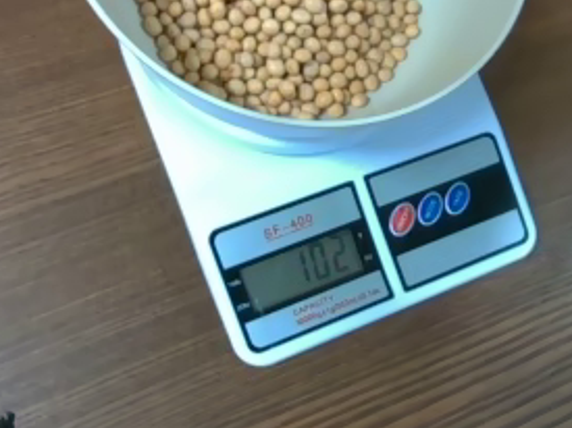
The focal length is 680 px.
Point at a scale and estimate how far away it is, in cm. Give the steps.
Position in the image: (348, 231)
Edge pixels: (183, 214), (488, 102)
Apparent size = sqrt((488 - 183)^2 + (214 - 102)^2) = 325 px
True size ≈ 14.9 cm
Distance = focal length * true size / apparent size = 680 * 14.9 / 325 = 31.2 cm
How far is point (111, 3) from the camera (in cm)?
22.8
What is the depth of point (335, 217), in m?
0.30
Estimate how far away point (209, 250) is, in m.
0.28
